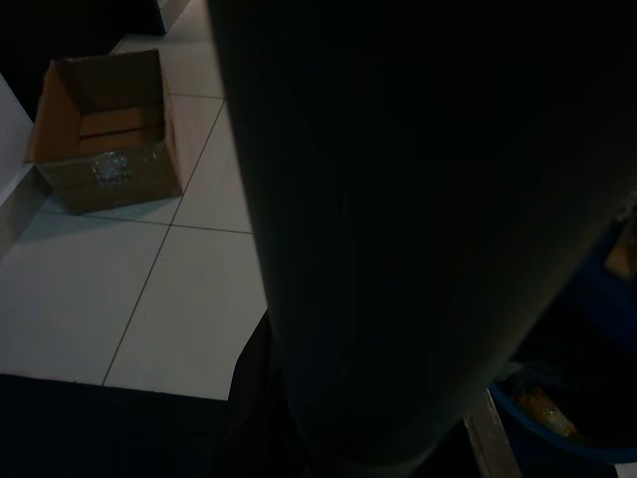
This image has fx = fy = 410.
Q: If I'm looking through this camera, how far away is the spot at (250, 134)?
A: 4.4 cm
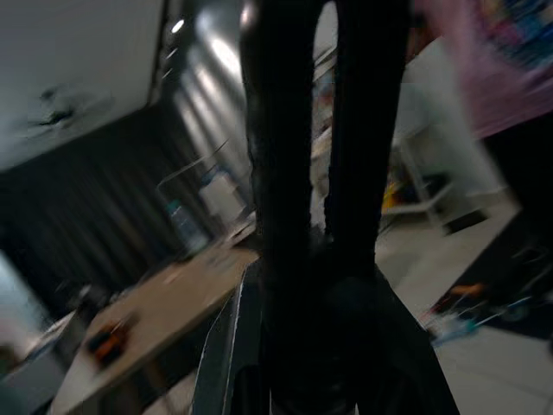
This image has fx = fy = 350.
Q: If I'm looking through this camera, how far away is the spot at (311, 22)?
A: 6.0 cm
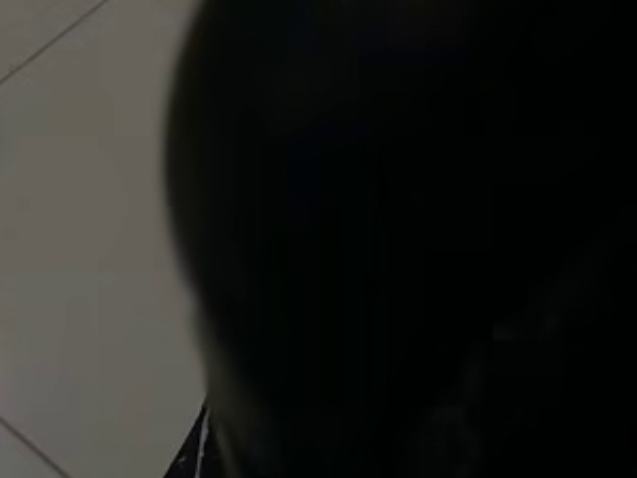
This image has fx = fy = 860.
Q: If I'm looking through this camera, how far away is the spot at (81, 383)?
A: 82.9 cm
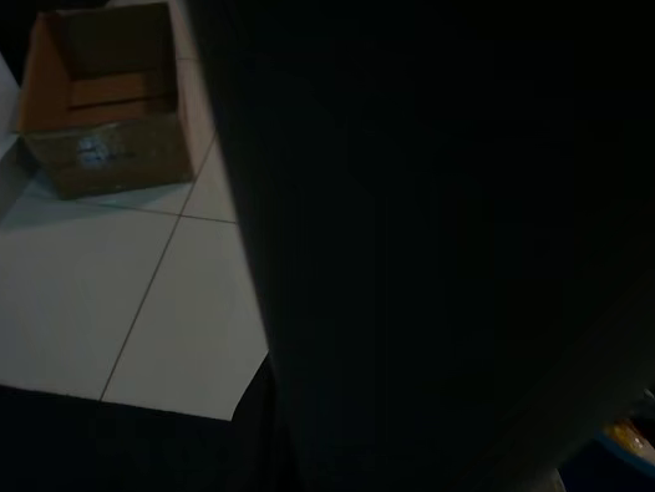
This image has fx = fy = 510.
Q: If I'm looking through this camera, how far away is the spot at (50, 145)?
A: 95.3 cm
